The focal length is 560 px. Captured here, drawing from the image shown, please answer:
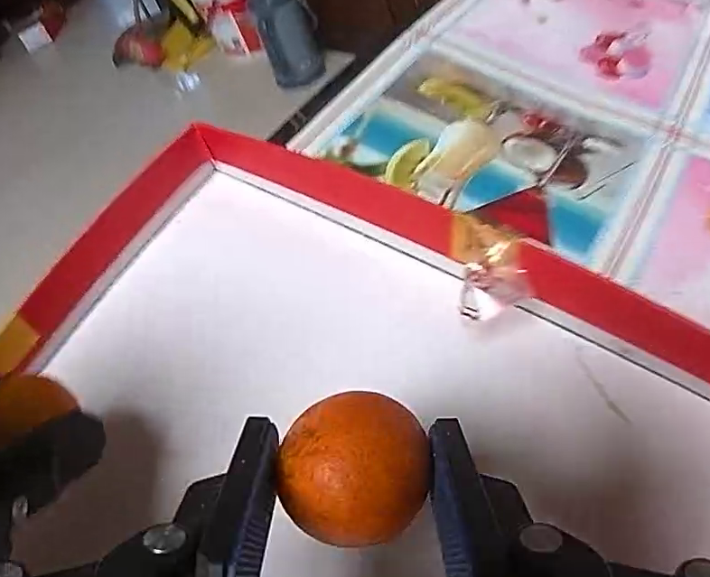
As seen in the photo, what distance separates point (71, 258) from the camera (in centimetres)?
19.5

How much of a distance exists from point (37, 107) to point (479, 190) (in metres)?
2.381

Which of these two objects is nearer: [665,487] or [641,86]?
[665,487]

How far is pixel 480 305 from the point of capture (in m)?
0.175

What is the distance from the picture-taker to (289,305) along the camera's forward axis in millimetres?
190

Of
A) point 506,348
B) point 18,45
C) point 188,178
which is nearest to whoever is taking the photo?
point 506,348

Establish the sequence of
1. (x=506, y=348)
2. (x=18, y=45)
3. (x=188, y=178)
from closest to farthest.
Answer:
(x=506, y=348), (x=188, y=178), (x=18, y=45)

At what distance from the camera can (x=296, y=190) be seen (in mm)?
208

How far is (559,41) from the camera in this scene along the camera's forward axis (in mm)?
256

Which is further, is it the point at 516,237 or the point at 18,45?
the point at 18,45

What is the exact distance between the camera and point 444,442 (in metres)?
0.105

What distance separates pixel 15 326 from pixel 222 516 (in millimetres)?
150

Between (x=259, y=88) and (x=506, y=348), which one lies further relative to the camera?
(x=259, y=88)

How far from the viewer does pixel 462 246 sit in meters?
0.168

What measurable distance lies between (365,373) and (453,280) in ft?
0.140

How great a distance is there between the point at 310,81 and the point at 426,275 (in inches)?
57.62

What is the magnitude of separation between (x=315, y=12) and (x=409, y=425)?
63.33 inches

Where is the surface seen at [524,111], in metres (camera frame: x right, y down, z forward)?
(0.076, -0.079, 0.232)

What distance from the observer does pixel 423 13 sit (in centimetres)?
27.5

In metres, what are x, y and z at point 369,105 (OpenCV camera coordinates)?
(0.006, -0.083, 0.243)

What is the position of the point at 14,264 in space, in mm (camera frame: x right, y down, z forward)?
(-1012, -73, 1431)

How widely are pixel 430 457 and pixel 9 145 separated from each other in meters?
2.339

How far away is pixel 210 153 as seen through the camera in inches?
8.91
